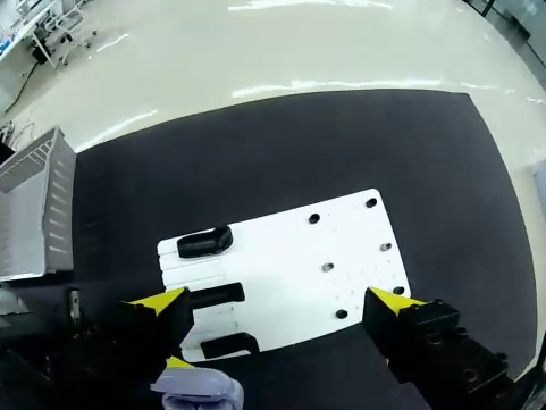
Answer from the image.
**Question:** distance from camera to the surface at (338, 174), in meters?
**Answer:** 0.32 m.

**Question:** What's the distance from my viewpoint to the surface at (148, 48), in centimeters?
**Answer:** 41 cm.

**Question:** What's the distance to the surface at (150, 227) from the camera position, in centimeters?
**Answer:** 29 cm.

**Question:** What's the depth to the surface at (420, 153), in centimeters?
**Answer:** 33 cm.

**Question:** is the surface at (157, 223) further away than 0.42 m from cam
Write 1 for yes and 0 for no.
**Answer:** 0

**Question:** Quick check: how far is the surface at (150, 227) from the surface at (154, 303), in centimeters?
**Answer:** 24 cm.

